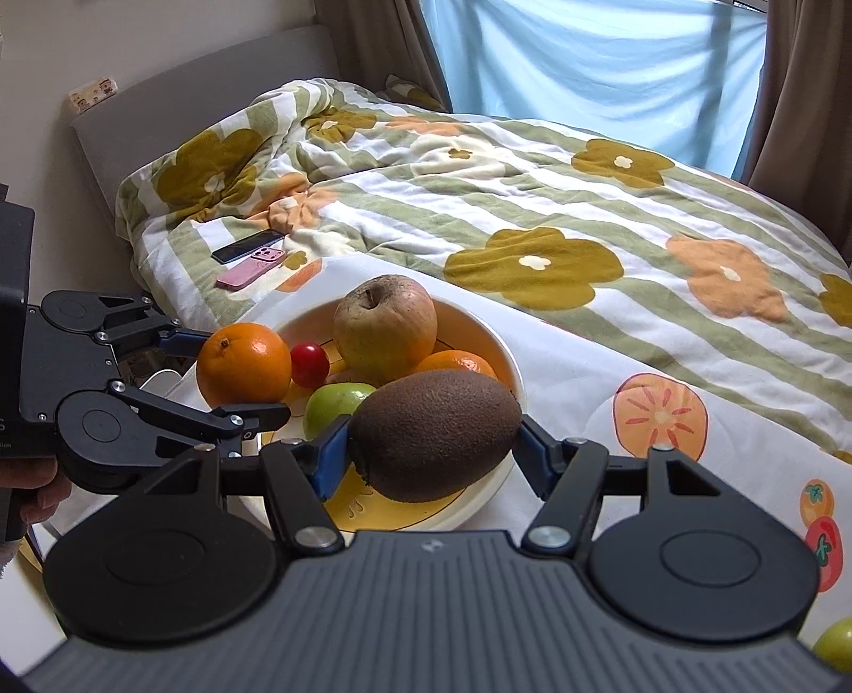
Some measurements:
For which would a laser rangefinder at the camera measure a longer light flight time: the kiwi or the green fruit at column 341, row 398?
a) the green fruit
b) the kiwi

a) the green fruit

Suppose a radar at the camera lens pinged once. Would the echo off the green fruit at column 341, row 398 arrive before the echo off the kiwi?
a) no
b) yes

a) no

